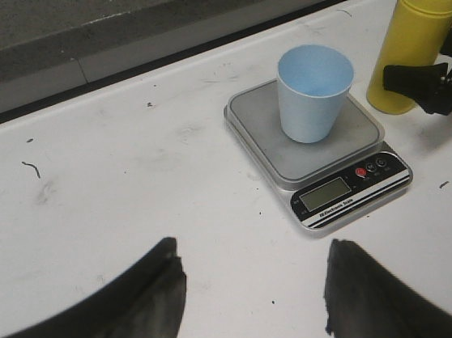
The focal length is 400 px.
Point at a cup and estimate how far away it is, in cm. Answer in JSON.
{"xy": [316, 73], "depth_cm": 41.9}
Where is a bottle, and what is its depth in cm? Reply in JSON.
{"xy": [420, 24], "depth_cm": 41.2}
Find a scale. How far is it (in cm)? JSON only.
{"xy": [330, 181], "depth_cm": 42.8}
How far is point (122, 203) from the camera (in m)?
0.433
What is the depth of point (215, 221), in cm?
42.3
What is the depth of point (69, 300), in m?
0.372
